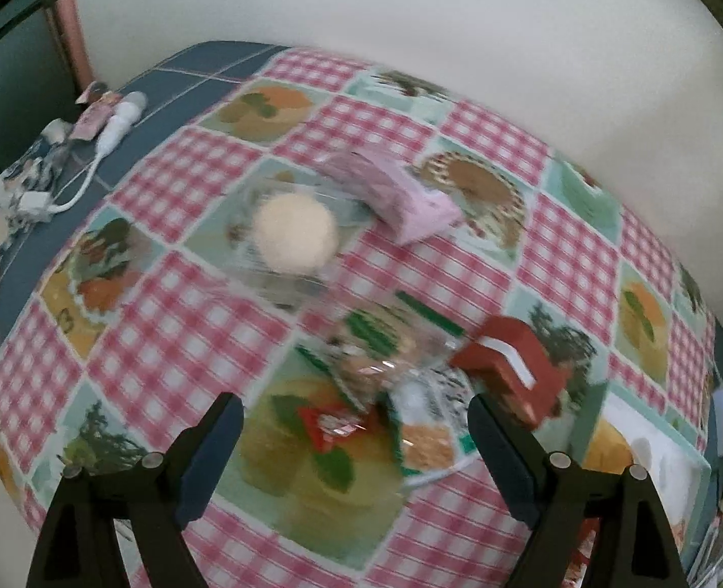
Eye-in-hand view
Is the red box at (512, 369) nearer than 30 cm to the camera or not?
Yes
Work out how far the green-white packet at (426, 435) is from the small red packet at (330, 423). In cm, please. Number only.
5.2
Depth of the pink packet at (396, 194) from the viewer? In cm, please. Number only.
20.6
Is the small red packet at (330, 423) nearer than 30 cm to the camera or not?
Yes
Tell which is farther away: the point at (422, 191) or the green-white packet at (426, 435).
point at (422, 191)
